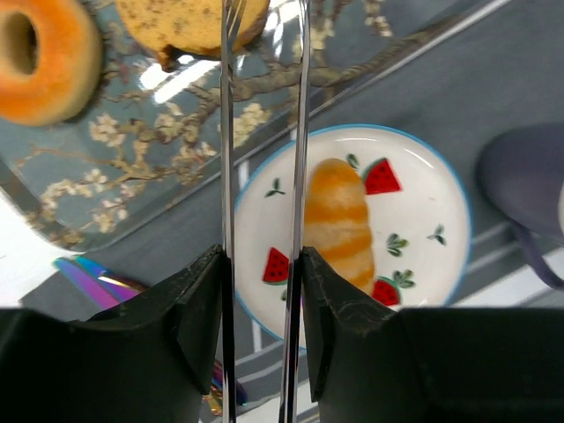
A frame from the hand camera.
Centering the tool tip on the bright orange doughnut at x=46, y=94 calls for a sideways translation of 14.8 cm left.
The lateral offset of the watermelon-patterned plate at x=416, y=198 from the gripper fingertips is 12.4 cm right.
To reach the floral tray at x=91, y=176, the hand has to go left.
The remaining forward travel before the fingers are even with the floral tray is 11.8 cm.
In the gripper's forward direction, the gap from the tips to the watermelon-patterned plate measures 11.4 cm.
